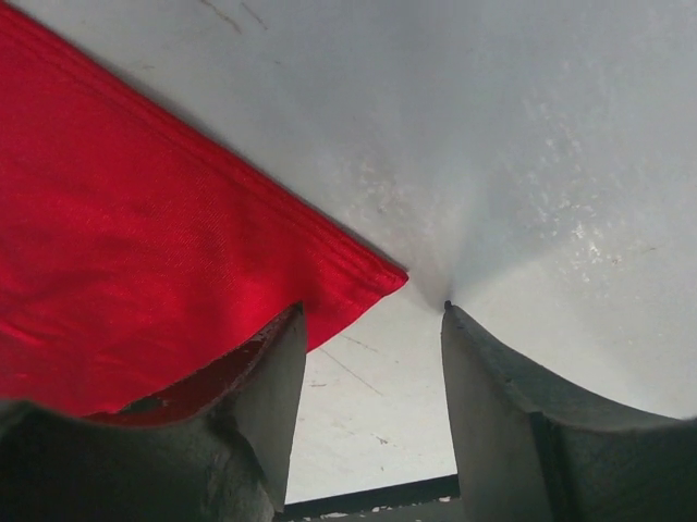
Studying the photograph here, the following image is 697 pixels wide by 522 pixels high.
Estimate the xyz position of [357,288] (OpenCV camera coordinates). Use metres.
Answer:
(0.003, 0.009, 0.147)

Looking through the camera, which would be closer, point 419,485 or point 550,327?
point 550,327

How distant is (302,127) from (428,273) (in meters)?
0.057

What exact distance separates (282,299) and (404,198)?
58mm

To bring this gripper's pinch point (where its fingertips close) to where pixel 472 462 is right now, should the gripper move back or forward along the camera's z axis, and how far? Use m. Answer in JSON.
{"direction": "back", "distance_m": 0.049}

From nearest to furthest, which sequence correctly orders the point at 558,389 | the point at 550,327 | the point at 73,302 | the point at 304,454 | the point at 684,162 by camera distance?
the point at 558,389 → the point at 684,162 → the point at 550,327 → the point at 73,302 → the point at 304,454

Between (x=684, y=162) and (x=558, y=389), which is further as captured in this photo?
(x=684, y=162)

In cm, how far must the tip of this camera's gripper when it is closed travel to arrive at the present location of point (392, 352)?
3.0

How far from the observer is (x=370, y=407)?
20.7 centimetres

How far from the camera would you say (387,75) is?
0.318 feet

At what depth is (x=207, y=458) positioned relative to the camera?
6.2 cm

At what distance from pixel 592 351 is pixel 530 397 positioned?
9.9 cm

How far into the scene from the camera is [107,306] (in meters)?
0.172

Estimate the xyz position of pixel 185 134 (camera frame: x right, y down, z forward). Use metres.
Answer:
(-0.038, -0.030, 0.113)

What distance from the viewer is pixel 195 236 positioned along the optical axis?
5.49 inches

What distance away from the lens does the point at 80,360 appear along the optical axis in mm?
204

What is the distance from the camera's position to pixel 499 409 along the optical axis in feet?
0.255

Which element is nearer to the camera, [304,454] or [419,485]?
[304,454]

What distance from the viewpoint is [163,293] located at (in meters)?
0.162

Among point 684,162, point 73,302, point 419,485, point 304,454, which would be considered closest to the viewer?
point 684,162

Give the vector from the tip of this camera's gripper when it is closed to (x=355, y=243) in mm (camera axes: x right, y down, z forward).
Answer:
(-6, -22, -16)

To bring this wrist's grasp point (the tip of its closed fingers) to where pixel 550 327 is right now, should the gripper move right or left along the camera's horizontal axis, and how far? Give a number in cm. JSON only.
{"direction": "right", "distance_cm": 5.9}

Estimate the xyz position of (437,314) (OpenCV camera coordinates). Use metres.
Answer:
(0.029, 0.018, 0.153)

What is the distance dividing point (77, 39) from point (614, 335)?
0.169 metres

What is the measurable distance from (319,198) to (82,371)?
15.5cm

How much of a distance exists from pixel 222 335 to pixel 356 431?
0.090m

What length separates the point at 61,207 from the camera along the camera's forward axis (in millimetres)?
137
